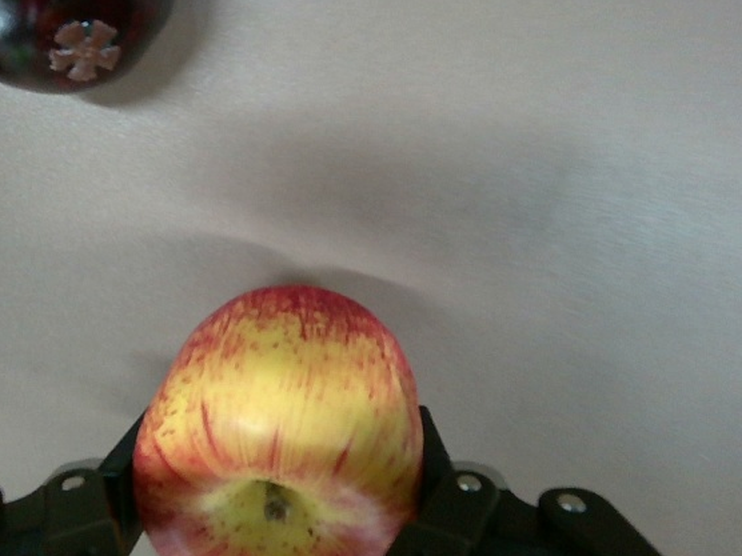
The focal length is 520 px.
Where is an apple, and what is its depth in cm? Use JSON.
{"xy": [278, 450], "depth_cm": 10.5}
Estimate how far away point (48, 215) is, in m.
0.173
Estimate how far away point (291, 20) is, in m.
0.160
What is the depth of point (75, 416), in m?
0.189
